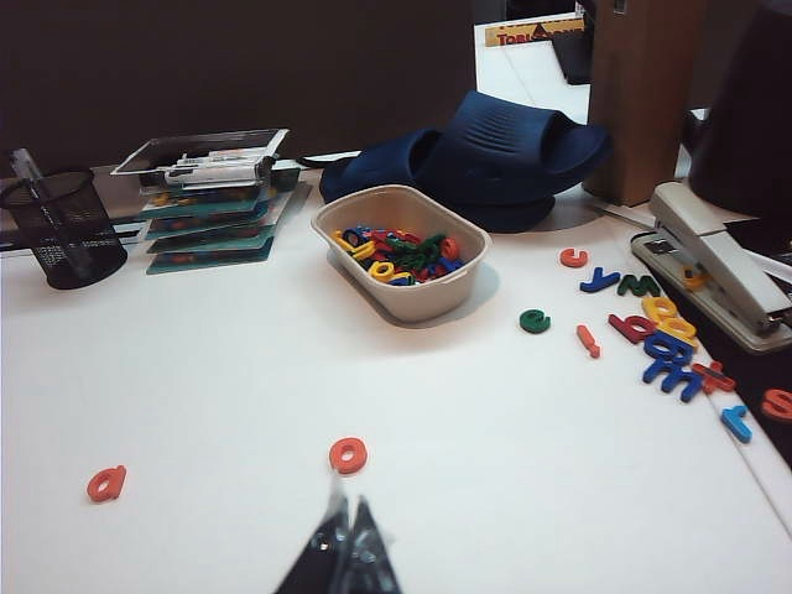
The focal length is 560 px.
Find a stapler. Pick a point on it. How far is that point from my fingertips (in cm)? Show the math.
Where the fingertips would meet: pixel (350, 514), depth ≈ 9.6 cm
Stapler: pixel (688, 246), depth ≈ 44.3 cm
Forward = object depth − fingertip depth = 44.3 − 9.6 = 34.7 cm
Right of the fingertips ≈ 23.2 cm
Down from the fingertips ≈ -7.5 cm
Distance = √(forward² + right² + down²) = √(34.7² + 23.2² + (-7.5)²) = 42.4 cm
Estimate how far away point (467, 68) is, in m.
0.688
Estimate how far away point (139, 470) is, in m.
0.381
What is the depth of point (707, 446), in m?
0.339
